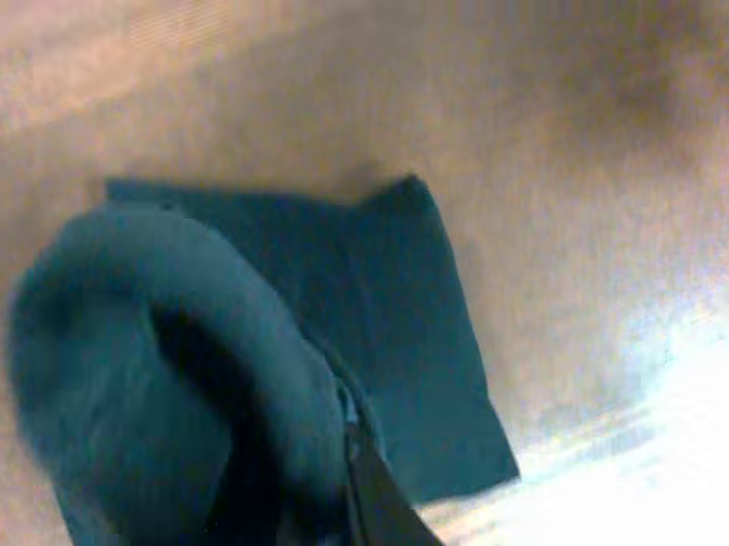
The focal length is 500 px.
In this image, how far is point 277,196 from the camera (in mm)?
235

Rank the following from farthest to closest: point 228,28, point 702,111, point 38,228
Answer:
point 702,111
point 228,28
point 38,228

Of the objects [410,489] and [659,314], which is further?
[659,314]

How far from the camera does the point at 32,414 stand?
20.3 centimetres

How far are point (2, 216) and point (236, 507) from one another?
0.226 m

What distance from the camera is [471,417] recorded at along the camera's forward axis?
0.233 m

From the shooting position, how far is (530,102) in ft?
0.846

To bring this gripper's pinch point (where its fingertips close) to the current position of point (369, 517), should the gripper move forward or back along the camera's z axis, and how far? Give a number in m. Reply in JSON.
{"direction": "back", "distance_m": 0.035}

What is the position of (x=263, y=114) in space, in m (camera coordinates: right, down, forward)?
(-0.050, -0.078, 0.239)

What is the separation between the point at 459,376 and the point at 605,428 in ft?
0.242

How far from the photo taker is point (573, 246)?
9.87 inches

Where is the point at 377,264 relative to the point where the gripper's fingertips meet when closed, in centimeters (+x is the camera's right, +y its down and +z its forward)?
(1.4, -3.8, 14.2)

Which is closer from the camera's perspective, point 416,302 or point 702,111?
point 416,302

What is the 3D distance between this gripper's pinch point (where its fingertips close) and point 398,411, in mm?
139

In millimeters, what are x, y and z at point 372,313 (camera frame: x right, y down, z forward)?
(4, 19, 233)

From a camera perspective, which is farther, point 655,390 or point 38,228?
point 655,390

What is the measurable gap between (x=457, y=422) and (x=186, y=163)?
0.178 m

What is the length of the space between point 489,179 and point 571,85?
0.225ft

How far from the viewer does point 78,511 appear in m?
0.205

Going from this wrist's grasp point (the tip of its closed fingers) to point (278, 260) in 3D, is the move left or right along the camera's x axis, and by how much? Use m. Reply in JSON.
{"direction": "left", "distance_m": 0.032}

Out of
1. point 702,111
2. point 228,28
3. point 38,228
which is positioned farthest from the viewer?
point 702,111

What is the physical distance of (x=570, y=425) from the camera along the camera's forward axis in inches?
9.40

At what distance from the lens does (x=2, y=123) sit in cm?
22.2

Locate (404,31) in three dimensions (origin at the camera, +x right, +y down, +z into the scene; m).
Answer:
(0.020, -0.124, 0.254)

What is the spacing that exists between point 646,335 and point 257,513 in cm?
24.1

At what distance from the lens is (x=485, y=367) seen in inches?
9.34
